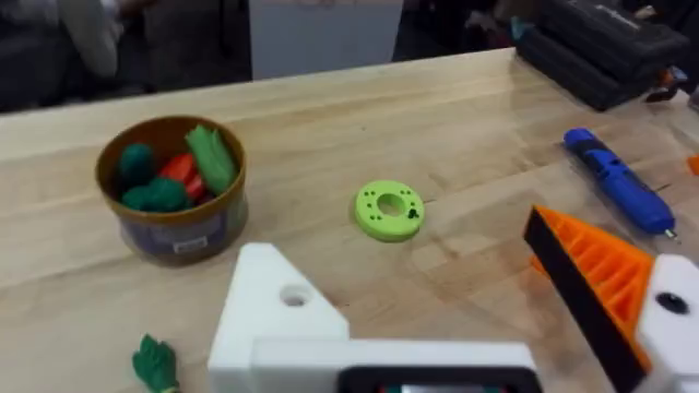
What's the z-distance of pixel (376, 326) from the camera?
41.5 cm
Depth to pixel (119, 63), please.
129.0 cm
which one is more distant pixel (317, 223) or pixel (118, 109)
pixel (118, 109)
what is distance between pixel (510, 254) and pixel (119, 63)
133.2 cm
Tell which is farther away: pixel (157, 178) or pixel (326, 75).
pixel (326, 75)
